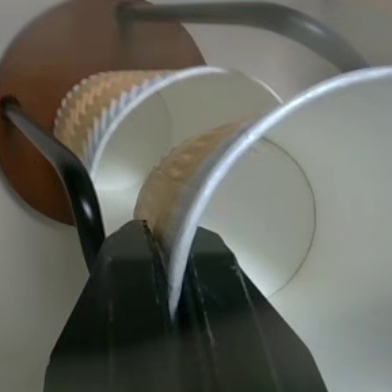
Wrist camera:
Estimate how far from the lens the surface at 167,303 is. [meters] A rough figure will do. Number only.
0.07

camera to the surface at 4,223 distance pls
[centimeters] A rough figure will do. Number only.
24

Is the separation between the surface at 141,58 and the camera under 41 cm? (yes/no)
Yes

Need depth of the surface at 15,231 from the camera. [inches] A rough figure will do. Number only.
10

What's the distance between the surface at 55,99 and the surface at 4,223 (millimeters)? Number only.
62

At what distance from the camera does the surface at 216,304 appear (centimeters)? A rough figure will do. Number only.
7

